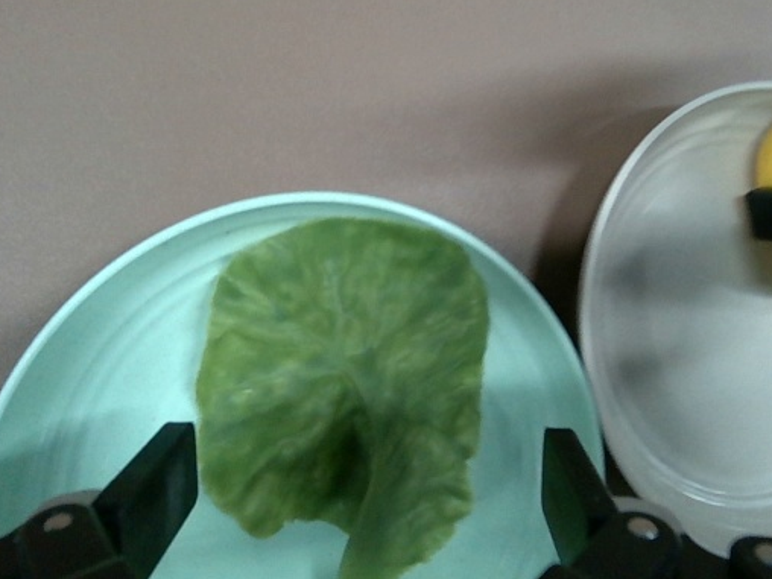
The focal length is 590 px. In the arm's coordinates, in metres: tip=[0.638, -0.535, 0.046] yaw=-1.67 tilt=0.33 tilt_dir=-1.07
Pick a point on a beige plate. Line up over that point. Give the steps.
Beige plate: at (707, 380)
Spot straight below the gripper: (345, 424)
Error right in the picture ≈ 0.164 m
Error up in the picture ≈ 0.003 m
Picture right, in the arm's axes = (cos(yaw), sin(yaw)) = (cos(-1.67), sin(-1.67)) = (-0.099, -0.995)
Picture up, in the arm's axes = (-sin(yaw), cos(yaw)) = (0.995, -0.099)
Move = error right * picture right + error up * picture up = 0.164 * (-0.099, -0.995) + 0.003 * (0.995, -0.099) = (-0.013, -0.163) m
New position = tip + move = (0.638, -0.535) + (-0.013, -0.163) = (0.625, -0.698) m
Distance to move = sqrt((-0.013)^2 + (-0.163)^2) = 0.164 m
Lined up before moving (within 0.02 m)? 0.164 >= 0.02, so no
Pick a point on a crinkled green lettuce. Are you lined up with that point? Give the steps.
Crinkled green lettuce: at (344, 380)
Spot straight below the gripper: (345, 424)
Error right in the picture ≈ 0.000 m
Error up in the picture ≈ 0.015 m
Picture right, in the arm's axes = (cos(yaw), sin(yaw)) = (cos(-1.67), sin(-1.67)) = (-0.099, -0.995)
Picture up, in the arm's axes = (-sin(yaw), cos(yaw)) = (0.995, -0.099)
Move = error right * picture right + error up * picture up = 0.000 * (-0.099, -0.995) + 0.015 * (0.995, -0.099) = (0.015, -0.001) m
New position = tip + move = (0.638, -0.535) + (0.015, -0.001) = (0.653, -0.536) m
Distance to move = sqrt(0.015^2 + (-0.001)^2) = 0.015 m
Lined up (within 0.02 m)? 0.015 < 0.02, so yes
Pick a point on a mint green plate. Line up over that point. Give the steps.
Mint green plate: at (91, 309)
Spot straight below the gripper: (345, 424)
Error right in the picture ≈ -0.080 m
Error up in the picture ≈ 0.042 m
Picture right, in the arm's axes = (cos(yaw), sin(yaw)) = (cos(-1.67), sin(-1.67)) = (-0.099, -0.995)
Picture up, in the arm's axes = (-sin(yaw), cos(yaw)) = (0.995, -0.099)
Move = error right * picture right + error up * picture up = -0.080 * (-0.099, -0.995) + 0.042 * (0.995, -0.099) = (0.050, 0.075) m
New position = tip + move = (0.638, -0.535) + (0.050, 0.075) = (0.688, -0.460) m
Distance to move = sqrt(0.050^2 + 0.075^2) = 0.090 m
Lined up before moving (within 0.02 m)? 0.090 >= 0.02, so no
